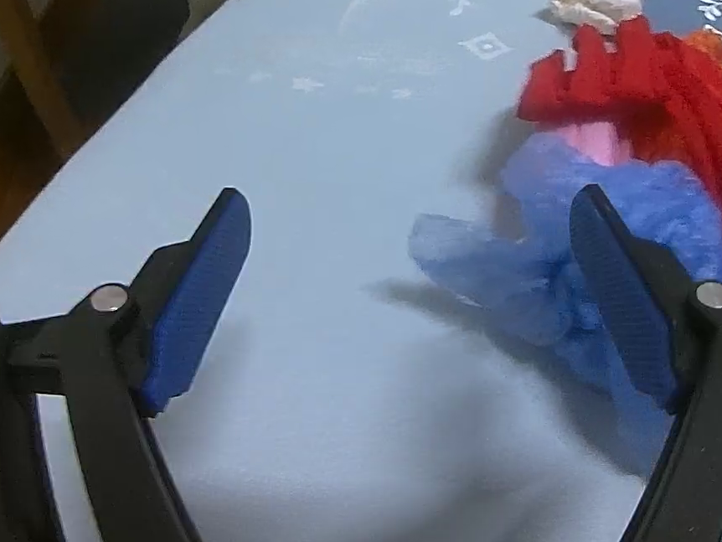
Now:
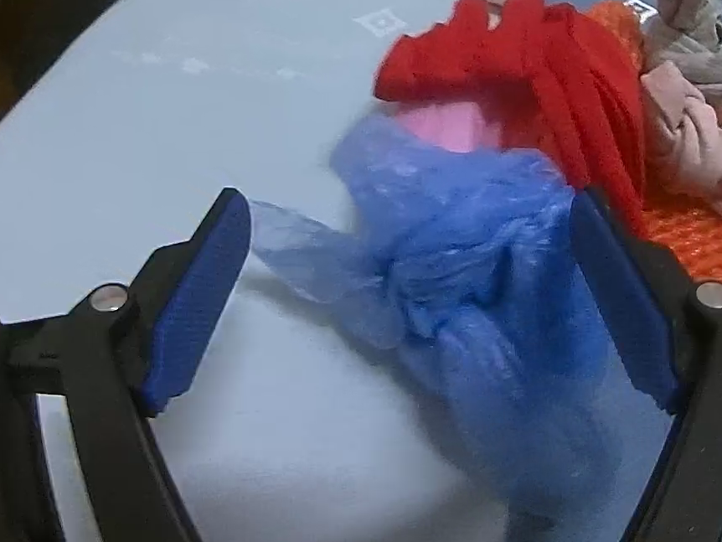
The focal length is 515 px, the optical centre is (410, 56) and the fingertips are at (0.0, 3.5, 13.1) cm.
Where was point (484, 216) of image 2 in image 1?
[652, 219]
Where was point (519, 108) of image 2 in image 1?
[644, 126]
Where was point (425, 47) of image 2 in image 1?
[563, 72]
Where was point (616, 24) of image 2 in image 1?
[713, 51]
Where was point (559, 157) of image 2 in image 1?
[695, 168]
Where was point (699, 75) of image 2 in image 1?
out of view
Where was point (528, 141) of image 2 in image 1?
[663, 155]
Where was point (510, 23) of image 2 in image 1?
[632, 51]
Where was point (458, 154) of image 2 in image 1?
[608, 167]
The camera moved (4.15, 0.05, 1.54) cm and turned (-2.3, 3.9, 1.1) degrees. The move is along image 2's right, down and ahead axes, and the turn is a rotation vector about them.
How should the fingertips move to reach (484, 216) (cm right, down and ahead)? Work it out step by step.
In image 1: (652, 219)
Lens distortion: too large to triangulate
Depth ≈ 11.9 cm
Right of the camera ≈ 1.8 cm
Down from the camera ≈ 3.9 cm
From the fingertips = (right, down, depth) - fingertips = (1.8, 3.9, 11.9) - (0.0, 3.5, 13.1) = (1.8, 0.4, -1.2) cm
Between the fingers? yes
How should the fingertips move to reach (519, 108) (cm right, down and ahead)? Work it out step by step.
In image 1: (644, 126)
Lens distortion: too large to triangulate
Depth ≈ 16.2 cm
Right of the camera = (x - centre x) * depth / focal length = (519 - 410) * 16.2 / 515 = 3.4 cm
Down from the camera = (y - centre y) * depth / focal length = (108 - 56) * 16.2 / 515 = 1.6 cm
From the fingertips = (right, down, depth) - fingertips = (3.4, 1.6, 16.2) - (0.0, 3.5, 13.1) = (3.4, -1.9, 3.1) cm
Between the fingers? no
